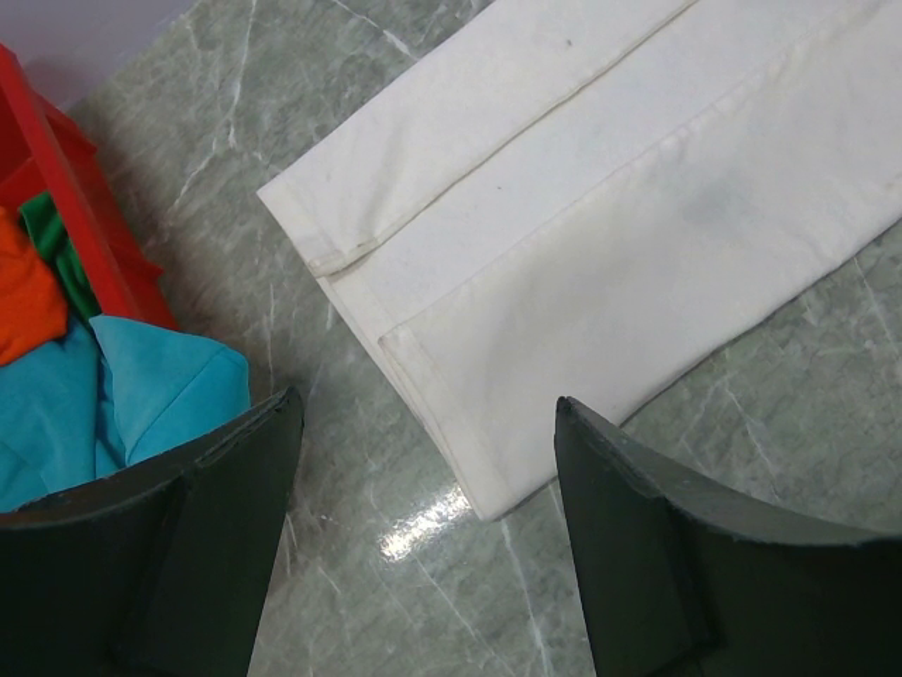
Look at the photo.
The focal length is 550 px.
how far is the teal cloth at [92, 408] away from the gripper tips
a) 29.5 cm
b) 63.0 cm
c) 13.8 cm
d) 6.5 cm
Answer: a) 29.5 cm
